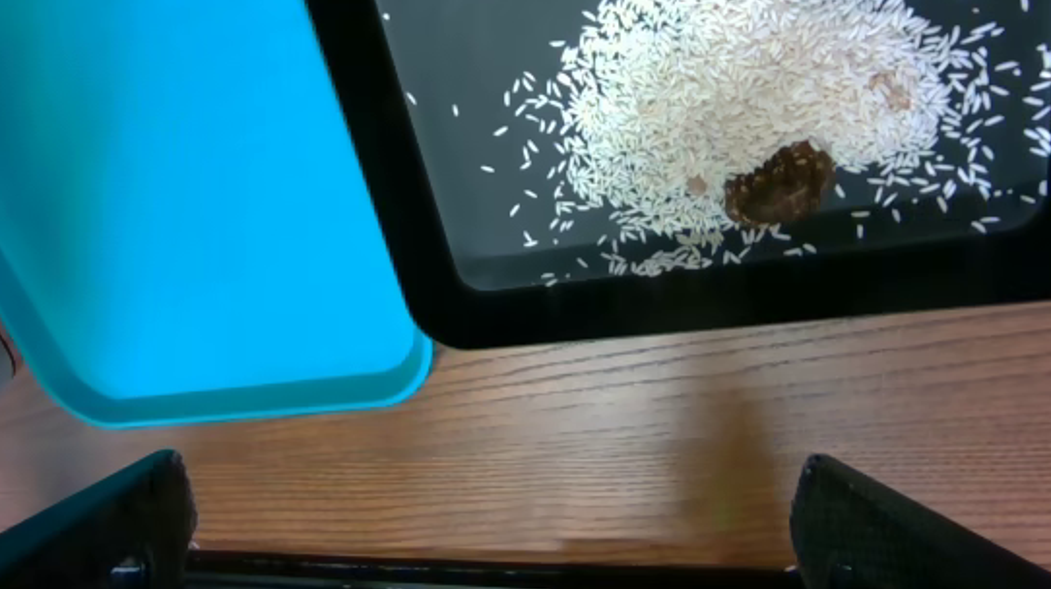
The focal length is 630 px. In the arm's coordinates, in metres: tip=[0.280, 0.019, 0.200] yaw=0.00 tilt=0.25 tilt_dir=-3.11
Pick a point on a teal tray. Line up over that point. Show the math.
Teal tray: pixel (109, 115)
Spot straight below the gripper: (606, 145)
Error right in the picture ~ -0.266 m
Error up in the picture ~ -0.001 m
Picture right, in the arm's axes = (cos(yaw), sin(yaw)) = (cos(0.00), sin(0.00)) = (1.000, 0.000)
Picture up, in the arm's axes = (-sin(yaw), cos(yaw)) = (0.000, 1.000)
Move = error right * picture right + error up * picture up = -0.266 * (1.000, 0.000) + (-0.001) * (0.000, 1.000) = (-0.266, -0.001) m
Target = tip + move = (0.280, 0.019) + (-0.266, -0.001) = (0.014, 0.018) m
Distance to move = sqrt((-0.266)**2 + (-0.001)**2) = 0.266 m
Lined up before the move (within 0.02 m)? 0.266 >= 0.02, so no
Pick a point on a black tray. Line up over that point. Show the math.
Black tray: pixel (923, 266)
Spot straight below the gripper: (606, 145)
Error right in the picture ~ 0.133 m
Error up in the picture ~ -0.039 m
Picture right, in the arm's axes = (cos(yaw), sin(yaw)) = (cos(0.00), sin(0.00)) = (1.000, 0.000)
Picture up, in the arm's axes = (-sin(yaw), cos(yaw)) = (0.000, 1.000)
Move = error right * picture right + error up * picture up = 0.133 * (1.000, 0.000) + (-0.039) * (0.000, 1.000) = (0.133, -0.039) m
Target = tip + move = (0.280, 0.019) + (0.133, -0.039) = (0.413, -0.020) m
Distance to move = sqrt(0.133**2 + (-0.039)**2) = 0.139 m
Lined up before the move (within 0.02 m)? 0.139 >= 0.02, so no
